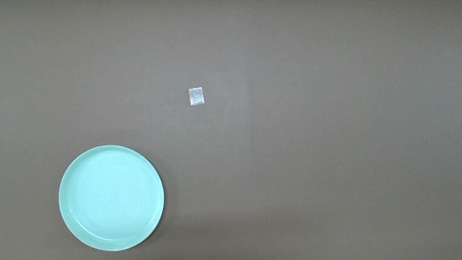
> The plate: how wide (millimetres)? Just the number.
187
